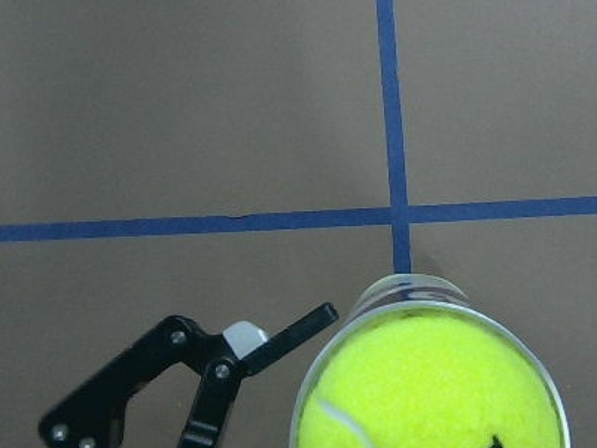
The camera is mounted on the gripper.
Q1. Report the depth value at pixel (581, 115). [centimeters] Roughly is fine. Number only.
A1. 38

Q2. From where this photo was taken, how far away is pixel (520, 218)? [centimeters] Roughly is fine. Number only.
A2. 39

Q3. Give an estimate of the distance between pixel (411, 148) and pixel (249, 229). [centimeters] Roughly is fine. Number only.
A3. 11

Q4. Is the distance from the camera to pixel (411, 148) greater than the distance to pixel (149, 335)?
A4. Yes

Q5. Compute the depth of pixel (259, 61) in camera coordinates. [centimeters] Roughly is fine. Number only.
A5. 41

Q6. Distance of pixel (249, 229) from the lens? [centimeters] Roughly is fine. Number only.
A6. 41

Q7. Please tell me the depth of pixel (331, 174) as seen from the camera. [centimeters] Roughly is fine. Number only.
A7. 40

